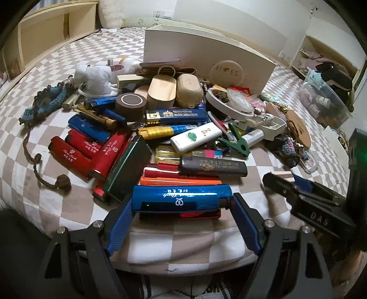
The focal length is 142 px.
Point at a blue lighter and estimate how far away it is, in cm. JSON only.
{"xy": [181, 198], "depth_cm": 10.4}
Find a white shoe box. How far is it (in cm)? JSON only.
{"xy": [206, 49], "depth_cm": 22.1}
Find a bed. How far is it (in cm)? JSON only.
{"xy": [160, 243], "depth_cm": 10.9}
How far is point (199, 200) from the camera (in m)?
0.105
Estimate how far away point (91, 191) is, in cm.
11.9
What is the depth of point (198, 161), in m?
0.143
